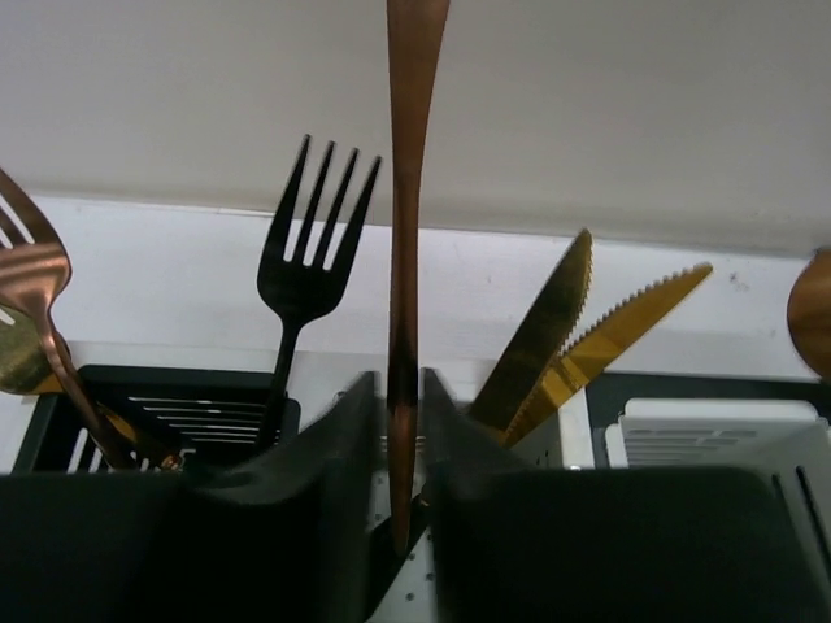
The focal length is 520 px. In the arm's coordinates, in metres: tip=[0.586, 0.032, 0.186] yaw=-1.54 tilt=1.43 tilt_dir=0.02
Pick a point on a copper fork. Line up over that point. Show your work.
Copper fork: at (35, 271)
Where the gripper would land: (394, 498)
Gap right in the picture ≈ -0.110 m
Gap up in the picture ≈ 0.031 m
Picture right, in the arm's axes = (cos(yaw), sin(yaw)) = (cos(-1.54), sin(-1.54)) = (0.031, -1.000)
Picture up, in the arm's axes = (-sin(yaw), cos(yaw)) = (1.000, 0.031)
Move = gap right · picture right + gap up · picture up = -0.110 · (0.031, -1.000) + 0.031 · (1.000, 0.031) = (0.028, 0.111) m
Target = tip + move = (0.586, 0.032) + (0.028, 0.111) = (0.614, 0.143) m
Length of the move = √(0.028² + 0.111²) = 0.114 m
Already lined up (within 0.02 m)? 0.114 ≥ 0.02, so no
